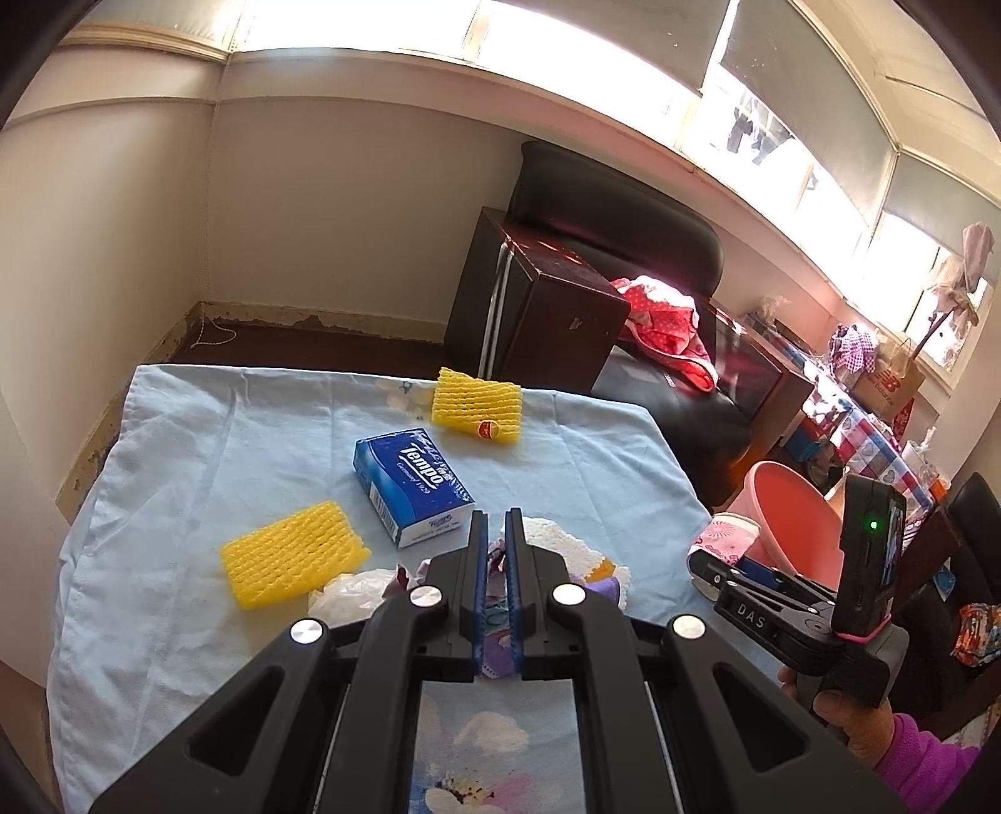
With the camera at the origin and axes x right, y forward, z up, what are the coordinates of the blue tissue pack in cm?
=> (-4.7, 22.6, -4.4)
